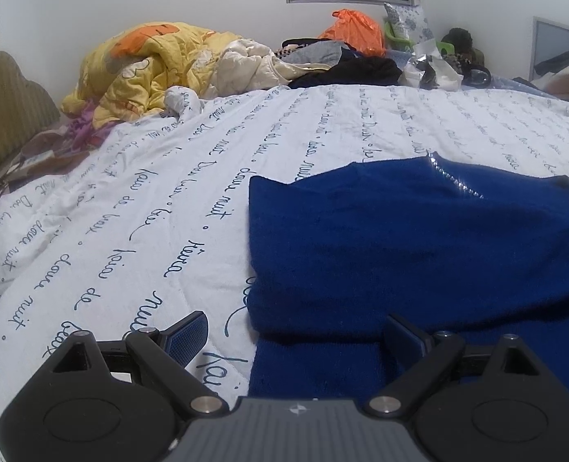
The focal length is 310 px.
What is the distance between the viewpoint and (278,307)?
16.2 centimetres

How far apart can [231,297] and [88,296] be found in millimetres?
122

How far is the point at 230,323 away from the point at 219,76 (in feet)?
2.26

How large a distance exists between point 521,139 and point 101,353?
545 millimetres

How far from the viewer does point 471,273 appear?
0.511ft

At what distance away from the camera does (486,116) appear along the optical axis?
44.3cm

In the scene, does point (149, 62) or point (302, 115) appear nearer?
point (302, 115)

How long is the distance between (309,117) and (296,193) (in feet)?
0.86

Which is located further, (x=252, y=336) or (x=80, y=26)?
(x=80, y=26)

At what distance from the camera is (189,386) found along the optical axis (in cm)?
6.6

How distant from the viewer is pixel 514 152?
31.8 centimetres

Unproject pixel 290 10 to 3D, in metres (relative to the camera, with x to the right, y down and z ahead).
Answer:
(0.023, -1.560, 1.742)

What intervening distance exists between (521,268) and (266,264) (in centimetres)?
16.1

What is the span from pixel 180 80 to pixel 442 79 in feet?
2.34

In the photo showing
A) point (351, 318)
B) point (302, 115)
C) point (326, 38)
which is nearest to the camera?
point (351, 318)

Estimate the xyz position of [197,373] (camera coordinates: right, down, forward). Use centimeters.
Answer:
(-4.8, 7.7, 14.7)

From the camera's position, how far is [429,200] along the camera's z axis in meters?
0.22

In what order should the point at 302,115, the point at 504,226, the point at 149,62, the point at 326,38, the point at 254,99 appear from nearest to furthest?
the point at 504,226, the point at 302,115, the point at 254,99, the point at 149,62, the point at 326,38

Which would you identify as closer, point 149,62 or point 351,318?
point 351,318

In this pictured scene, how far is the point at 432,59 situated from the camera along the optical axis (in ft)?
2.25

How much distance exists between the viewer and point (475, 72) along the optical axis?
80.4cm

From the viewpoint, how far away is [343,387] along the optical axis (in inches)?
5.03

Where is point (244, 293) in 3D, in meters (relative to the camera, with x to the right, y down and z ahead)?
(-0.026, 0.040, 0.192)
